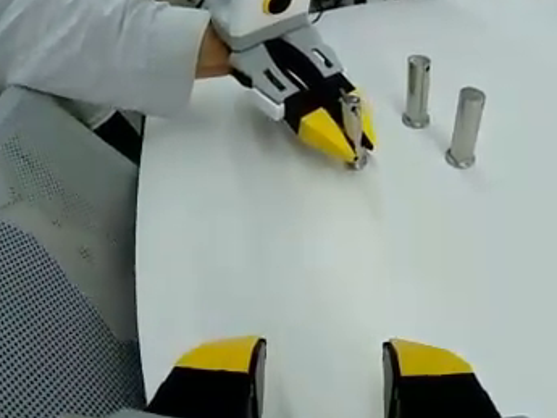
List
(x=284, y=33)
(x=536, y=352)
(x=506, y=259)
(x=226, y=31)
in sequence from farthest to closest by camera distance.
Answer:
(x=284, y=33), (x=226, y=31), (x=506, y=259), (x=536, y=352)

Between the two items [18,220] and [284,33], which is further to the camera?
[284,33]

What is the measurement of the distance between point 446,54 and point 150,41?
348mm

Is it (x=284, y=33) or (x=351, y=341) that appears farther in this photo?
(x=284, y=33)

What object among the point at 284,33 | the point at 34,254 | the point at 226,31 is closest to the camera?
the point at 34,254

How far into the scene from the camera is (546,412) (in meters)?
0.120

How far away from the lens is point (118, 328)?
0.240m

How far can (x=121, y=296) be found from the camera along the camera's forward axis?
260 mm

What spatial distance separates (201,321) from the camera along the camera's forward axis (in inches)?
8.28

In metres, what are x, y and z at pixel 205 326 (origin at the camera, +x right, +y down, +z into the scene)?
(-0.047, 0.076, 0.208)

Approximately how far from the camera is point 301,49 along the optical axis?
0.900 feet

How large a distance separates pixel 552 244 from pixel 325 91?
21.4 cm

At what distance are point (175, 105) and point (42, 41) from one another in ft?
0.521

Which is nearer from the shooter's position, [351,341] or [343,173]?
[351,341]

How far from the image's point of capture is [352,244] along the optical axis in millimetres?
224

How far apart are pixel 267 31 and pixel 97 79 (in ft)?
0.563

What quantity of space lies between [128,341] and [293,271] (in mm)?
147

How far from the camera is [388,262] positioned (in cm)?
21.0

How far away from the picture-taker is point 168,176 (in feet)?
1.024

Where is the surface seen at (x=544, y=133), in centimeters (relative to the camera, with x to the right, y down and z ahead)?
(25.2, -7.1, 24.8)

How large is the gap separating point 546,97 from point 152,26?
42.2cm

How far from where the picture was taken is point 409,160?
0.262 meters

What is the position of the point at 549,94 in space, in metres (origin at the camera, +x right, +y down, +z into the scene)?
(0.306, -0.129, 0.282)
